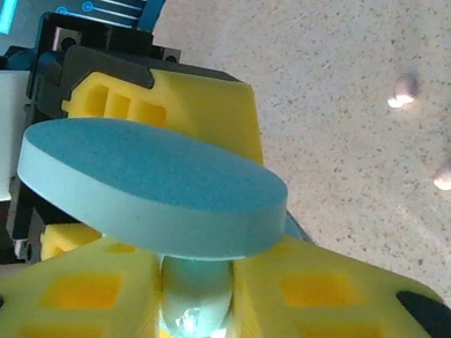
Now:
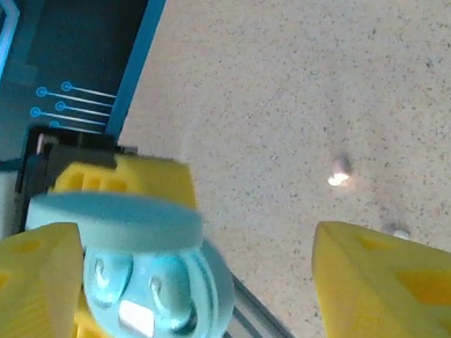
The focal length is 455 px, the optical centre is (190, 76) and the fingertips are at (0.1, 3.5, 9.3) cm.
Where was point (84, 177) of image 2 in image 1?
[109, 93]
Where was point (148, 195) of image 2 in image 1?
[198, 136]
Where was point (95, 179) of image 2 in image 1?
[123, 98]
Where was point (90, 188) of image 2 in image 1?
[116, 112]
